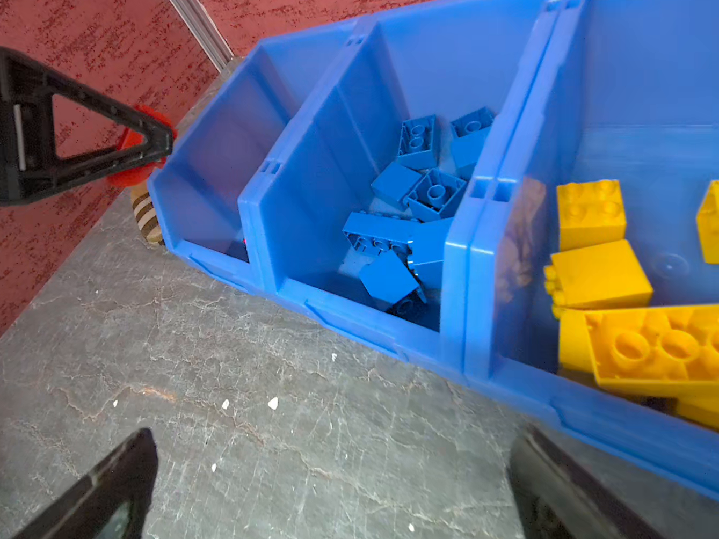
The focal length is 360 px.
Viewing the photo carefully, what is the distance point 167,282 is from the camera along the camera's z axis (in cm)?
41.9

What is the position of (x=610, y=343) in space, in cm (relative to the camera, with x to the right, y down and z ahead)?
(11.2, 3.0, 17.6)

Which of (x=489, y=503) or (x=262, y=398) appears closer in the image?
(x=489, y=503)

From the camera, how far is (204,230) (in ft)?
1.208

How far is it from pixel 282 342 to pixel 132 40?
0.650 meters

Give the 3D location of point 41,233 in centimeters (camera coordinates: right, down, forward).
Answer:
(-54.6, -5.8, 56.7)

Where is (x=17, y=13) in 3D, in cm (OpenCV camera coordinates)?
(-51.9, -36.2, 48.0)

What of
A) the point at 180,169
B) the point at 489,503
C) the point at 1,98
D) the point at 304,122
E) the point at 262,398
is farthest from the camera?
the point at 180,169

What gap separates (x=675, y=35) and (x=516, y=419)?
0.753 ft

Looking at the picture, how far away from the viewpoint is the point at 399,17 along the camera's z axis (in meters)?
0.289

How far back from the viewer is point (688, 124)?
25.8 centimetres

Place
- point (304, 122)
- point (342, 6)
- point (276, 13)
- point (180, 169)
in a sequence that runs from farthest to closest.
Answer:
point (276, 13) > point (342, 6) > point (180, 169) > point (304, 122)

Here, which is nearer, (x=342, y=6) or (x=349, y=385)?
(x=349, y=385)

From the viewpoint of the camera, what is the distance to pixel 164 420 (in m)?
0.320

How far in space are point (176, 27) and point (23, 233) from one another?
45.9cm

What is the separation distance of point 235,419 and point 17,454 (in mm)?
290

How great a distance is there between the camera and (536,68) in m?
0.200

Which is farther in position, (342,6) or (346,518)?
(342,6)

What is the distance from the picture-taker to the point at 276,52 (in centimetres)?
37.5

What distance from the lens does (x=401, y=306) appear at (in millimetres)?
263

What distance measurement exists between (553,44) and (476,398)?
19.8 centimetres

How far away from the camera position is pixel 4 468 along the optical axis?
36.5cm

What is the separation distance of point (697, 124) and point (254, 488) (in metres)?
0.380
